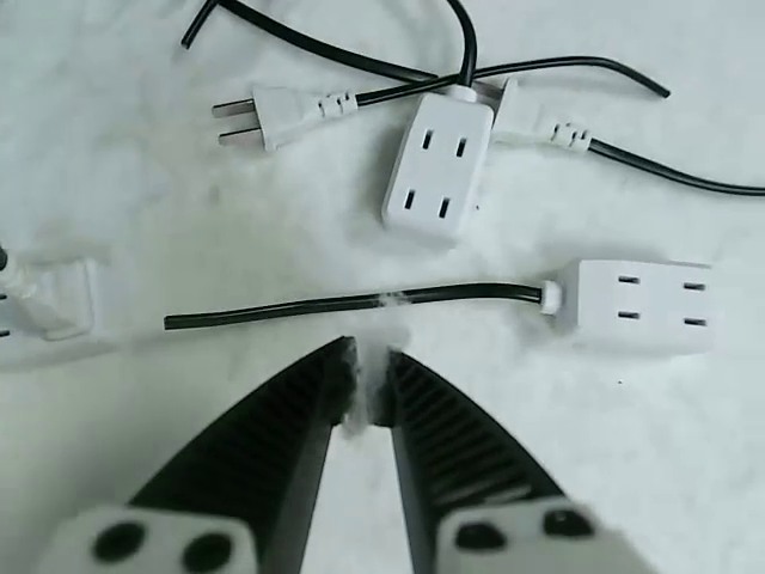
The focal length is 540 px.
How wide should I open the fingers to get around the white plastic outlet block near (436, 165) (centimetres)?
2.8 cm
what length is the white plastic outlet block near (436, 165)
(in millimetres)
49 mm
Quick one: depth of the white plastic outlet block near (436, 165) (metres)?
0.182 m
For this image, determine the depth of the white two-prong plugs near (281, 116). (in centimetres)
20.0 cm
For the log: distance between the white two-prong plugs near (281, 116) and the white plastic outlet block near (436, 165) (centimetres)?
6.3 cm
